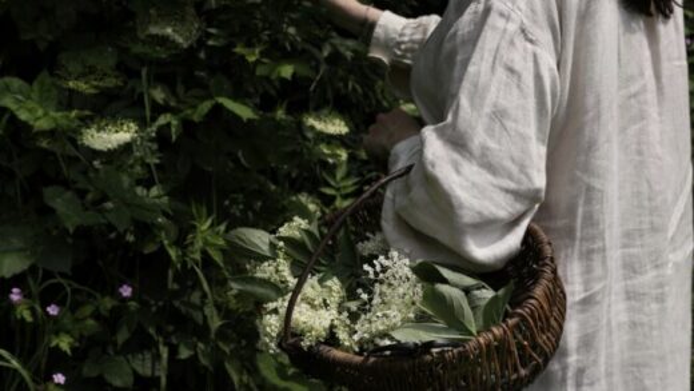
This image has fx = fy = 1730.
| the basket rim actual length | 0.4 m. |
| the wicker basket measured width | 0.4 m. |
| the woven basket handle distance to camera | 2.3 m. |
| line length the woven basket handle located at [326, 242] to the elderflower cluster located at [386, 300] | 0.1 m. |
